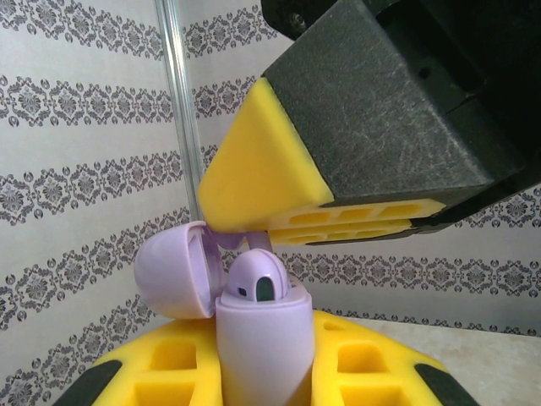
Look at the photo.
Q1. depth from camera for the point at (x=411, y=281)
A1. About 67.8cm

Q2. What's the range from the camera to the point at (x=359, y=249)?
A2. About 70.5cm

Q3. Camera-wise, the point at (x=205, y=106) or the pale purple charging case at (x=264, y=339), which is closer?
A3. The pale purple charging case at (x=264, y=339)

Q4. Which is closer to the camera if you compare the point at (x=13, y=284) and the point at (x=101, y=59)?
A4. The point at (x=13, y=284)

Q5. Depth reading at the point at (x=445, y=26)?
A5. About 8.1cm

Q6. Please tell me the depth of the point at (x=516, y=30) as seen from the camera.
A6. About 7.2cm

